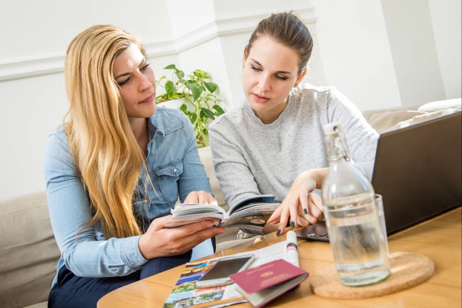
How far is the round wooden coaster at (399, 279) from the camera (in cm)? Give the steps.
Edges: (310, 289), (434, 264)
True size ≈ 17.2 cm
Size in the image = sqrt((434 - 310)^2 + (289 - 264)^2) = 126 px
Focal length ≈ 500 px
Distance from the camera = focal length * true size / size in the image = 500 * 17.2 / 126 = 68.3 cm
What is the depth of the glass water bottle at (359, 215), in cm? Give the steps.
Edges: (331, 124), (367, 285)
True size ≈ 22.4 cm
Size in the image = sqrt((367 - 331)^2 + (285 - 124)^2) = 165 px
Distance from the camera = focal length * true size / size in the image = 500 * 22.4 / 165 = 67.9 cm
